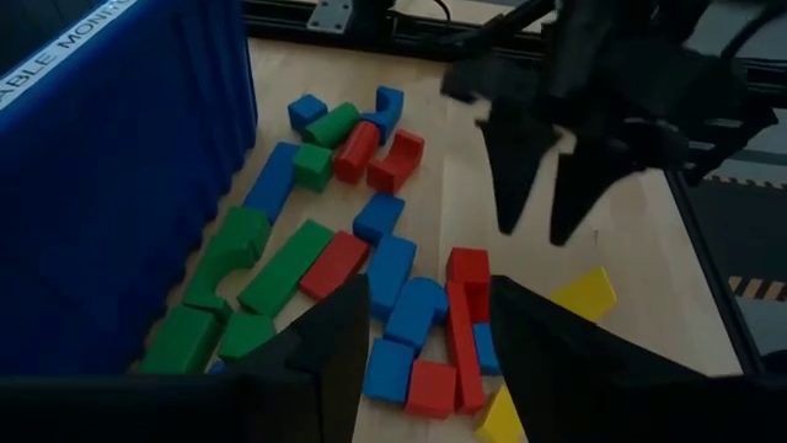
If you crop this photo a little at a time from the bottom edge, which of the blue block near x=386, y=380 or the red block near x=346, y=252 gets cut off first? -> The blue block
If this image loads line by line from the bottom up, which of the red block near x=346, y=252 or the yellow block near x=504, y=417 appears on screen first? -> The yellow block
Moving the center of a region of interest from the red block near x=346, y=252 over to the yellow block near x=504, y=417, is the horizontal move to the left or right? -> Right
